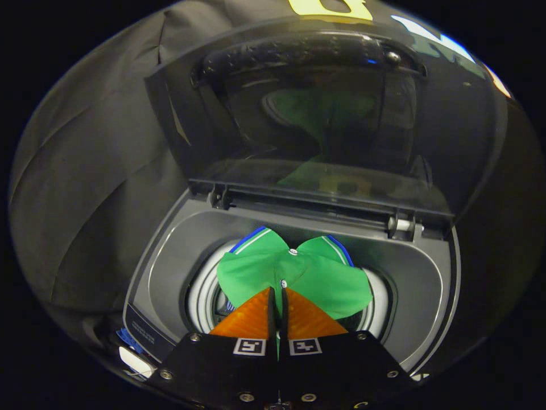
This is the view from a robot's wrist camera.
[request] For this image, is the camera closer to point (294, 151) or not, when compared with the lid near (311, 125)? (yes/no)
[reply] no
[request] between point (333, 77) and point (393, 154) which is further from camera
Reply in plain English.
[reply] Given point (333, 77) and point (393, 154), the farther one from the lens is point (393, 154).
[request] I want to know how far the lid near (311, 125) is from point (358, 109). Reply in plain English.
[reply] Going straight from the lid near (311, 125) to point (358, 109) covers 5 centimetres.
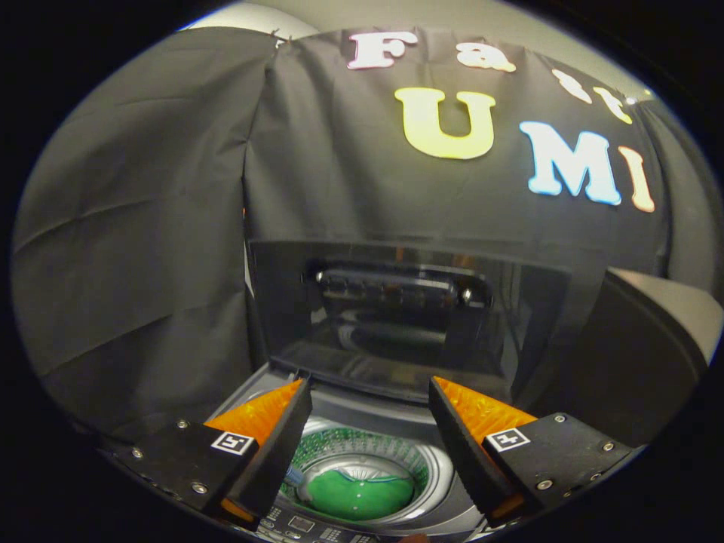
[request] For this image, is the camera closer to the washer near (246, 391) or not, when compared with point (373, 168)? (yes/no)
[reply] yes
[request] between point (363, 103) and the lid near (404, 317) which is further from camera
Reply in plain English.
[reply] Given point (363, 103) and the lid near (404, 317), the farther one from the lens is point (363, 103).
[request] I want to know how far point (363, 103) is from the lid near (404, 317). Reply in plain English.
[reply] Going straight from point (363, 103) to the lid near (404, 317) covers 76 centimetres.
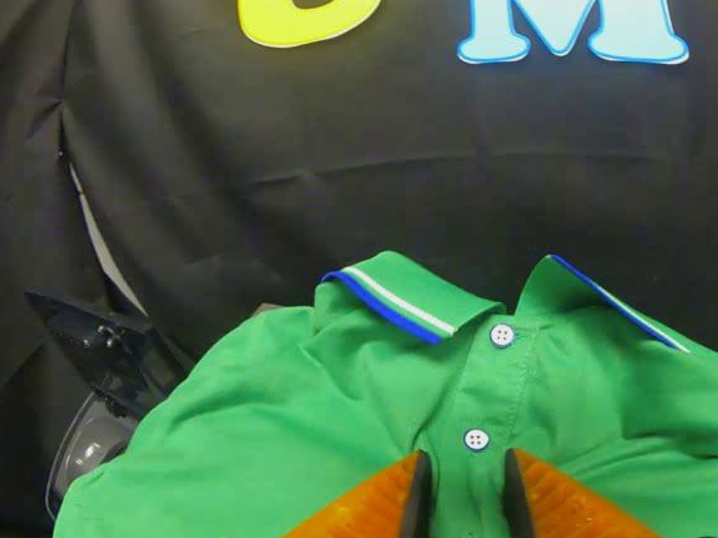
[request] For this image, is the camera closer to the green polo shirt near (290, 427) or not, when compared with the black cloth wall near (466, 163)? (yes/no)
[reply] yes
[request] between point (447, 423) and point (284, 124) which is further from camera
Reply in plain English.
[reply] Given point (447, 423) and point (284, 124), the farther one from the lens is point (284, 124).
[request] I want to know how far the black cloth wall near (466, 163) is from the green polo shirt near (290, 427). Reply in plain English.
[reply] Going straight from the black cloth wall near (466, 163) to the green polo shirt near (290, 427) covers 58 centimetres.
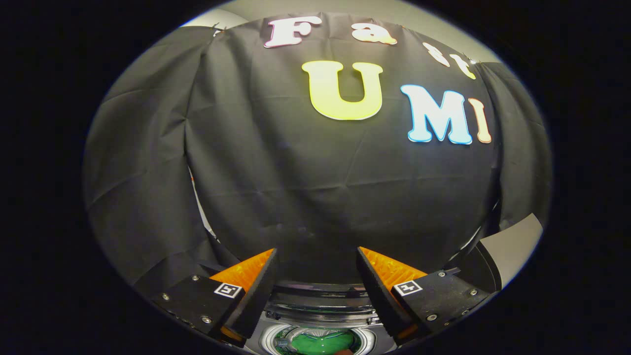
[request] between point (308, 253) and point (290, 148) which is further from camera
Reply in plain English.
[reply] Given point (308, 253) and point (290, 148), the farther one from the lens is point (308, 253).
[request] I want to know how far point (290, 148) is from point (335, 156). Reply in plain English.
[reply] Going straight from point (290, 148) to point (335, 156) covers 16 centimetres.
